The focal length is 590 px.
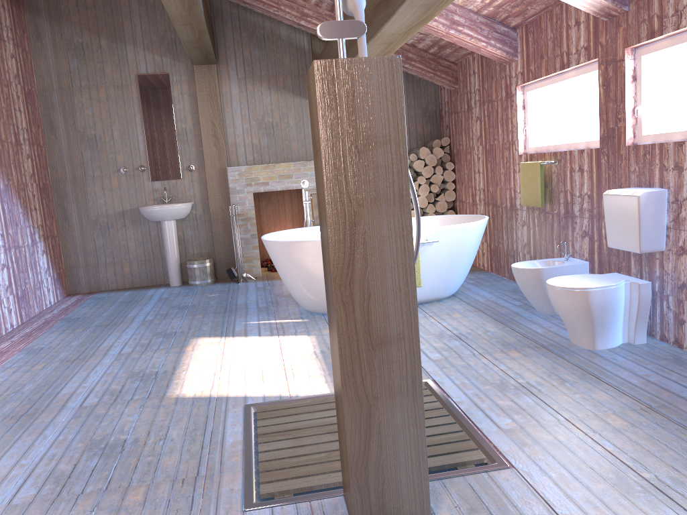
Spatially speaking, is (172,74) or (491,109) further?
(172,74)

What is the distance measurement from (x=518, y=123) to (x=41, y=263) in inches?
194

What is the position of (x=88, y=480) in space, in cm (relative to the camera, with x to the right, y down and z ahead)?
(-104, 91, 242)

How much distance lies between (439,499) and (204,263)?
16.6 ft

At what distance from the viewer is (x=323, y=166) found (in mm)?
1730

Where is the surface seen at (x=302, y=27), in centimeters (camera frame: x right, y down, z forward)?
(-43, -246, 637)

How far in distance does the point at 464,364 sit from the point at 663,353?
1.10m

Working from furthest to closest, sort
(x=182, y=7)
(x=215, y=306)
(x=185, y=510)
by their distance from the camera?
(x=215, y=306)
(x=182, y=7)
(x=185, y=510)

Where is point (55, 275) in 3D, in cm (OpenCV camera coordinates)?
(-317, 20, 654)

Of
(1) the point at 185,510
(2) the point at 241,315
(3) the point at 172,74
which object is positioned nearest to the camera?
(1) the point at 185,510

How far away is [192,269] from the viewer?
264 inches

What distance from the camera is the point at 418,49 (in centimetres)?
644

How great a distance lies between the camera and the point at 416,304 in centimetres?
183

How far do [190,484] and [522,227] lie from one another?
387 cm

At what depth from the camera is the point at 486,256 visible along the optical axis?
20.5 ft

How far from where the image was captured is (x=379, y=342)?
183cm

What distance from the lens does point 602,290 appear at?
337cm

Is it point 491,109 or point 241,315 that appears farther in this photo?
point 491,109

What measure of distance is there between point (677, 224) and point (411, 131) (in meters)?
4.32

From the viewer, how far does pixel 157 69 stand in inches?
265

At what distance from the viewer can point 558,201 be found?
4.60 metres

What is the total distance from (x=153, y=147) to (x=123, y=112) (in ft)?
1.65

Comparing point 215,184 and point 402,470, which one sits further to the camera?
point 215,184
